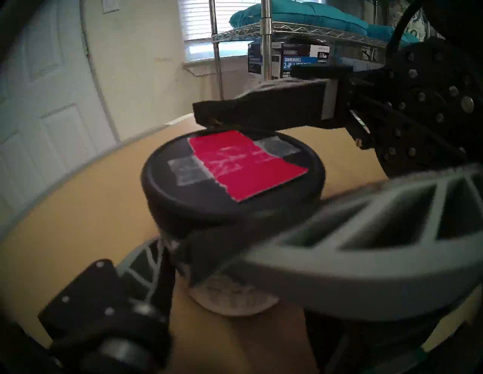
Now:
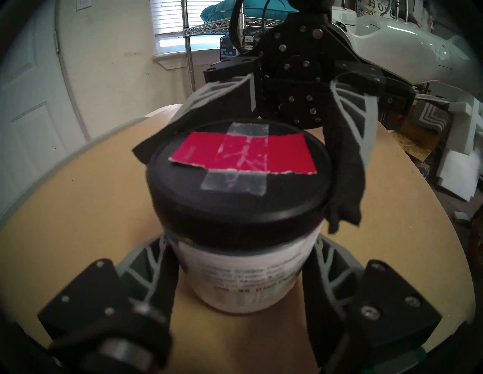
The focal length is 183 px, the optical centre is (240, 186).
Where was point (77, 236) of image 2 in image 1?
[77, 250]
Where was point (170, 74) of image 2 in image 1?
[199, 80]
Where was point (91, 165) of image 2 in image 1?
[105, 174]
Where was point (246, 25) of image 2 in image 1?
[273, 30]
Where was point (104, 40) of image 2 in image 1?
[133, 44]
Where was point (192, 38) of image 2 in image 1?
[220, 44]
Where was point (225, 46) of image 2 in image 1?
[253, 53]
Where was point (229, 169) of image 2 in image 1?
moved
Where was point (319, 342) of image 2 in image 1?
on the gripper
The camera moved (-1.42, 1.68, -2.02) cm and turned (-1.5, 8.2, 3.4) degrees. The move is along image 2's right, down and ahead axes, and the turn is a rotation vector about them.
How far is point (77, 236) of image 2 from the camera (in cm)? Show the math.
Same point in image 1: (77, 250)
Lens distortion: too large to triangulate
Depth ≈ 13.1 cm
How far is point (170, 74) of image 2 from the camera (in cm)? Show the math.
Same point in image 1: (199, 80)
Lens distortion: too large to triangulate
Depth ≈ 81.7 cm
